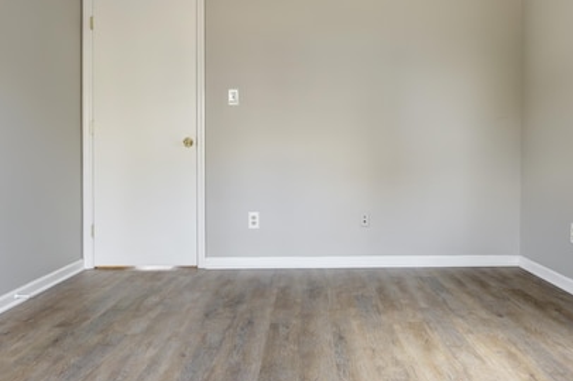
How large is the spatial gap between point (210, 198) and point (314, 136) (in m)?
0.89

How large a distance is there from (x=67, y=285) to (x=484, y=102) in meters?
3.18

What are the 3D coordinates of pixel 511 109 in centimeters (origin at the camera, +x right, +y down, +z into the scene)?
(169, -61, 317)

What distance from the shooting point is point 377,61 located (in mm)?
3162

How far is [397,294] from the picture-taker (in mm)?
2704

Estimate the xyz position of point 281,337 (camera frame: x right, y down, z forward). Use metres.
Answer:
(-0.02, 0.69, 2.13)

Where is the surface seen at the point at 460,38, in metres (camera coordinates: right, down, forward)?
(1.30, -1.13, 3.13)

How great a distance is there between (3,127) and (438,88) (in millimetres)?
2807

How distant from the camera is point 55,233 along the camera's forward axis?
3.01 m

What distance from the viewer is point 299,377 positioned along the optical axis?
5.77 ft

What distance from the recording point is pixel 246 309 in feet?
8.20

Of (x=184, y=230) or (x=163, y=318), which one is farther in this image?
(x=184, y=230)

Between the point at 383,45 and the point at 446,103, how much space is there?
640 mm

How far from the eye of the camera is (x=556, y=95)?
8.98ft

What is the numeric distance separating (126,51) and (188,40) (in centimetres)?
46

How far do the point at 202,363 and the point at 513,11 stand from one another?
123 inches

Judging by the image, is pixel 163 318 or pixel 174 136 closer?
pixel 163 318

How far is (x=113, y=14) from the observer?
319 centimetres

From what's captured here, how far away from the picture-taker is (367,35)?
314cm

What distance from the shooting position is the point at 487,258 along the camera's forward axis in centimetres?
327
